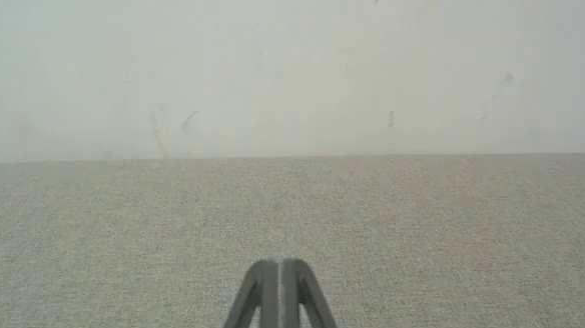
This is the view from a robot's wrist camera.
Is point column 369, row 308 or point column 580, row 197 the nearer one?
point column 369, row 308
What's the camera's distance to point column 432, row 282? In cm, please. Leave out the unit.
27.2
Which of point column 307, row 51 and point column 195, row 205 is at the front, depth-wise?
point column 195, row 205
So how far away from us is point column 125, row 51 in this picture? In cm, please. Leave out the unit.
53.3
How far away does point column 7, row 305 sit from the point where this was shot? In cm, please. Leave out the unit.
26.4
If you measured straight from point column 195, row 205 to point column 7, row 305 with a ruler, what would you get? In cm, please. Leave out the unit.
14.0
